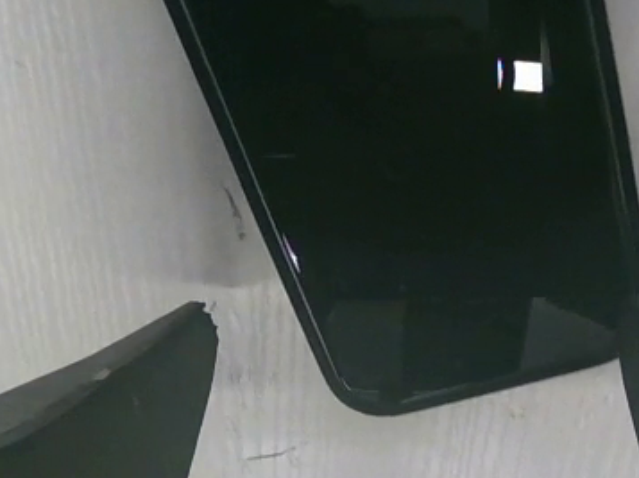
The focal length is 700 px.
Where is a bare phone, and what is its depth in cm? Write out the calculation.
Position in the image: (419, 101)
Opposite edges: (213, 110), (596, 37)
Apparent span = √((596 - 213)² + (110 - 37)²) = 390 px
Real span ≈ 7.8 cm
Distance from the camera = focal length × real span / apparent span = 700 × 7.8 / 390 = 14.0 cm
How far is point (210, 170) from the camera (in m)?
0.15
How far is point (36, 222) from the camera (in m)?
0.16
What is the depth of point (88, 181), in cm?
15.3
